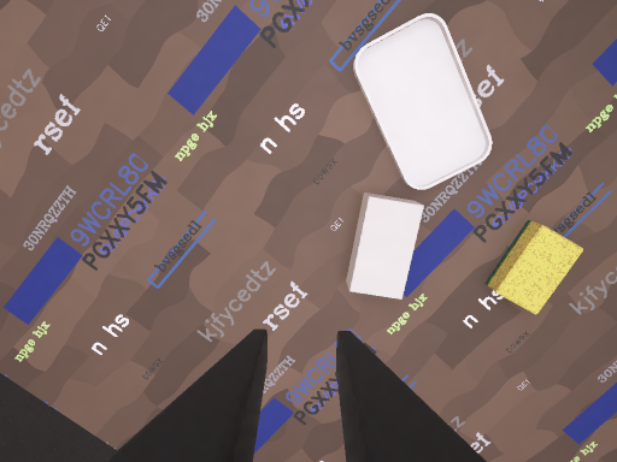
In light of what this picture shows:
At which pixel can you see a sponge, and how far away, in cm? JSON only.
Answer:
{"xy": [533, 266], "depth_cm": 44.8}

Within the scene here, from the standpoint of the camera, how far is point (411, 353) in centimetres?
50.2

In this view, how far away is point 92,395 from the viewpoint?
505mm

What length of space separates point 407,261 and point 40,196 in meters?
0.410

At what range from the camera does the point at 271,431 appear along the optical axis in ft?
1.714

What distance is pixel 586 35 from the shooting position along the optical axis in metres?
0.425

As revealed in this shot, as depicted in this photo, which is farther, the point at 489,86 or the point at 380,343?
the point at 380,343

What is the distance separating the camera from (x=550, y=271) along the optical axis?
0.450 metres

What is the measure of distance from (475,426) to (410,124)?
0.395 metres

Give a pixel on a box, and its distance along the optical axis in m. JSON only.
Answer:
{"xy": [383, 246], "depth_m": 0.434}

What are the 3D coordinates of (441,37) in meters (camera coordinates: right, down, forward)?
(0.138, -0.200, 0.420)

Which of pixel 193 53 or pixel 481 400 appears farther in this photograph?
pixel 481 400

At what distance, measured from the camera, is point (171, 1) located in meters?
0.409

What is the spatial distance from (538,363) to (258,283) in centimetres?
36.4

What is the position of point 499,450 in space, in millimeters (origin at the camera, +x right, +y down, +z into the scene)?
(252, 290, 537)

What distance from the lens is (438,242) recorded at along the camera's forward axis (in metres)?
0.472

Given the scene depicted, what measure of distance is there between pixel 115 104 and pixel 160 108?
0.157 ft

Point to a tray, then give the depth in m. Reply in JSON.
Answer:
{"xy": [423, 101], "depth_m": 0.434}

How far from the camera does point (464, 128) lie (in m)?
0.441

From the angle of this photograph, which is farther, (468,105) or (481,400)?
(481,400)
